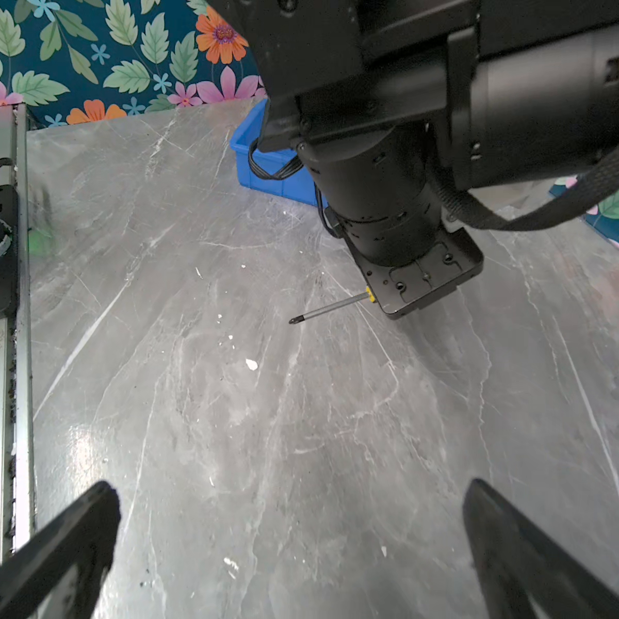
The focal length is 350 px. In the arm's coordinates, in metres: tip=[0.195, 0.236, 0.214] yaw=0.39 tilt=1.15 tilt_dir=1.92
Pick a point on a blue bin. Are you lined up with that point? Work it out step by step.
Blue bin: pixel (293, 192)
Going straight down, the gripper lands at: (258, 561)
Error right in the picture ≈ 0.034 m
Error up in the picture ≈ 0.380 m
Picture right, in the arm's axes = (cos(yaw), sin(yaw)) = (cos(0.39), sin(0.39)) = (0.925, 0.380)
Picture up, in the arm's axes = (-sin(yaw), cos(yaw)) = (-0.380, 0.925)
Move = error right × picture right + error up × picture up = 0.034 × (0.925, 0.380) + 0.380 × (-0.380, 0.925) = (-0.113, 0.364) m
Target = tip + move = (0.195, 0.236) + (-0.113, 0.364) = (0.082, 0.600) m
Length of the move = √((-0.113)² + 0.364²) = 0.381 m
Lined up (within 0.02 m)? 0.381 ≥ 0.02, so no
